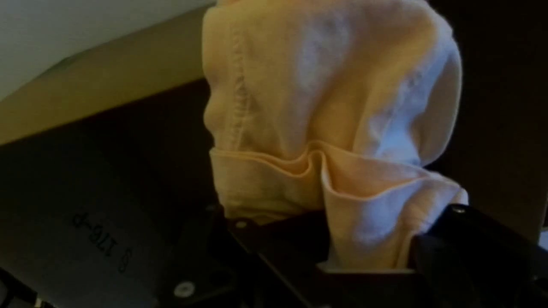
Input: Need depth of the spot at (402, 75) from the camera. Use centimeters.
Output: about 10.3 centimeters
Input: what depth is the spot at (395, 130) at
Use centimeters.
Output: about 11.0 centimeters
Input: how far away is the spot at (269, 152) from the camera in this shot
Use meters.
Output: about 0.118 meters
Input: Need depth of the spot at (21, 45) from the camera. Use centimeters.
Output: about 42.0 centimeters
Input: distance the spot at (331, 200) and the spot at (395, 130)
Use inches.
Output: about 1.3 inches
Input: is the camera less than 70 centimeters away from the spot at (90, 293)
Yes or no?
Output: yes
